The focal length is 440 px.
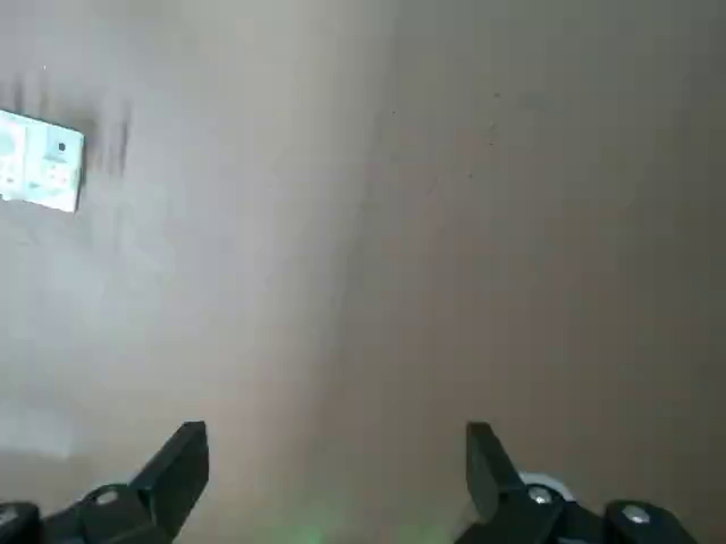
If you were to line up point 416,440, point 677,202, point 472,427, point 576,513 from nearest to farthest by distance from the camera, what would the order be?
1. point 576,513
2. point 472,427
3. point 677,202
4. point 416,440

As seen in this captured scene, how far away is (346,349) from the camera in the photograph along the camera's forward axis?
1.933 ft

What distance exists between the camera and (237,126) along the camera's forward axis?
52.5 cm

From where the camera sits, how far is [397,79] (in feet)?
1.67

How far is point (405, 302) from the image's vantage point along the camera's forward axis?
0.57 meters

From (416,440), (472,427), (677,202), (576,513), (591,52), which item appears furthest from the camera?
(416,440)

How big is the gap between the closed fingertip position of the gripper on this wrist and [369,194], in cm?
41.5

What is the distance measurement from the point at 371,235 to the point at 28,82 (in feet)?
1.46

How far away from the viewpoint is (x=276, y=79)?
0.51 meters

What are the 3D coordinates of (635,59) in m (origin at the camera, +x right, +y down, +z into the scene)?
(0.311, -0.247, 0.500)

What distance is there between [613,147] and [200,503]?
747 mm

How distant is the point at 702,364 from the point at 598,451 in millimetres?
182

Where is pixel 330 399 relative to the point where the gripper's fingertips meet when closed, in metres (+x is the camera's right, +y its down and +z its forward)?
(-0.038, 0.119, 0.452)

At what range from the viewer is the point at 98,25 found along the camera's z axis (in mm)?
502

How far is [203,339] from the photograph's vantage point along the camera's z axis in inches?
23.22

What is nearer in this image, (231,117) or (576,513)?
(576,513)

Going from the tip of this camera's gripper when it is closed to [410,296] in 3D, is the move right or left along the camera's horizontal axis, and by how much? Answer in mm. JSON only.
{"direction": "right", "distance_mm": 68}

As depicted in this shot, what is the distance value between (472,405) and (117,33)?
0.64m

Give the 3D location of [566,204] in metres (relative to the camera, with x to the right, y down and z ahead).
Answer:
(0.249, -0.086, 0.539)

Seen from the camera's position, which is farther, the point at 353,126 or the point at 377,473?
the point at 377,473

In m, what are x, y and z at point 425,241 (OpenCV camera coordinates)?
(0.077, -0.040, 0.554)

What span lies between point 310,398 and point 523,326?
30.4 cm

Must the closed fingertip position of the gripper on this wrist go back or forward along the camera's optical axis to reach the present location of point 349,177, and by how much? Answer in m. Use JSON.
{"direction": "forward", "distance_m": 0.381}

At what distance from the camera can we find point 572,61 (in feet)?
1.65

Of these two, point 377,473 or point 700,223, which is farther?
point 377,473

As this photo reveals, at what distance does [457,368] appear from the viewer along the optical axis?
59.3 centimetres

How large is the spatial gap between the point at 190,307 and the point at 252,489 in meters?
0.29
